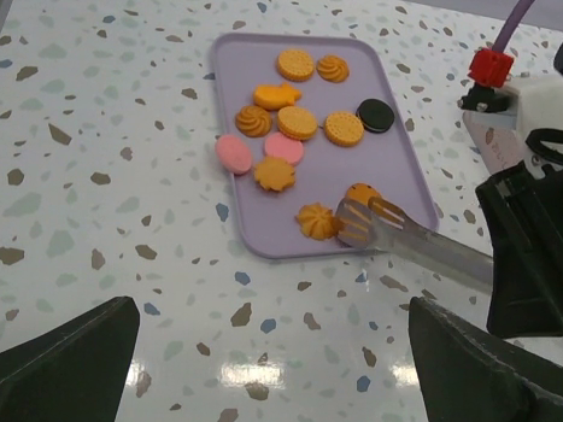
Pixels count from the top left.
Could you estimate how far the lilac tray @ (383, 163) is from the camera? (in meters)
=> 0.549 m
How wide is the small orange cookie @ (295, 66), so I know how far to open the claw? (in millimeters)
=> 46 mm
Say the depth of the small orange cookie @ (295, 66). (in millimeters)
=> 578 mm
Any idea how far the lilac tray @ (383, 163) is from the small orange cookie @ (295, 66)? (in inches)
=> 6.4 in
